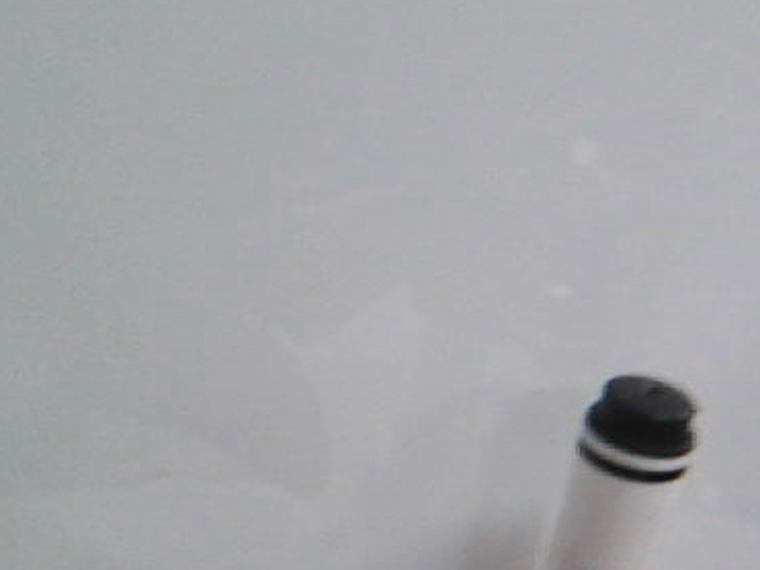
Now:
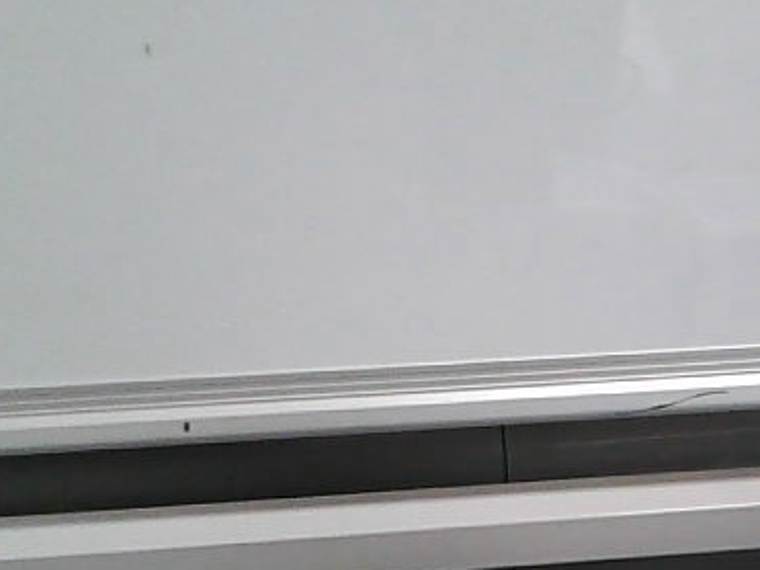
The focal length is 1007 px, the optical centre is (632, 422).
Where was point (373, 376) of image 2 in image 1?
out of view
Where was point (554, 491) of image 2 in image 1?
out of view
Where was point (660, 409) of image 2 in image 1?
out of view
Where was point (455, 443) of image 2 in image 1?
out of view
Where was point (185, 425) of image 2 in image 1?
out of view
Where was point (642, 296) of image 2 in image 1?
out of view
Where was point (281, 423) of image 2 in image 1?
out of view
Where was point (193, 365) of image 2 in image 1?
out of view
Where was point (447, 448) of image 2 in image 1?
out of view
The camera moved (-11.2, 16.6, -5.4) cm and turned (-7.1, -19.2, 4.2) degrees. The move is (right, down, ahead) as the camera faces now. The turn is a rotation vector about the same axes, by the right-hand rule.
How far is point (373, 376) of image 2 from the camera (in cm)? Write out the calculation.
In image 1: out of view, so can't triangulate
Depth by eye ≈ 27.7 cm
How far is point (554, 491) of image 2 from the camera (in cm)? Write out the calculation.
In image 1: out of view, so can't triangulate
Depth by eye ≈ 31.5 cm
